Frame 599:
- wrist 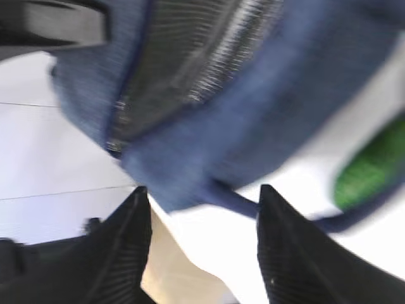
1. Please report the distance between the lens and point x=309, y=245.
approximately 7.8 centimeters
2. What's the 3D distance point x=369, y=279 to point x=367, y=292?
approximately 0.6 centimeters
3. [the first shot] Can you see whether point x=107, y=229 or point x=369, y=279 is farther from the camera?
point x=107, y=229
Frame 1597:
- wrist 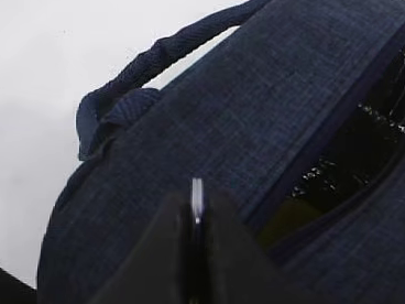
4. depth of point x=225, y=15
approximately 23.1 centimeters
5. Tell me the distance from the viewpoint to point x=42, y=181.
approximately 45.6 centimeters
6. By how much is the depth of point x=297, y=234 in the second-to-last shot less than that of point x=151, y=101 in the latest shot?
12.5 centimeters
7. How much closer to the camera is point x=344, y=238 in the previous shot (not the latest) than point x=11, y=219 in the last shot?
15.3 centimeters
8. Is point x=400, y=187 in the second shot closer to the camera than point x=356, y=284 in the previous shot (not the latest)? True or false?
false
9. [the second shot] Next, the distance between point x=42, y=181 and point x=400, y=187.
approximately 33.5 centimeters
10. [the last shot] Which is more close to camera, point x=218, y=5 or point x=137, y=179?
point x=137, y=179
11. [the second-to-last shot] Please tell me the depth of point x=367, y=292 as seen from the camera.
approximately 5.8 centimeters
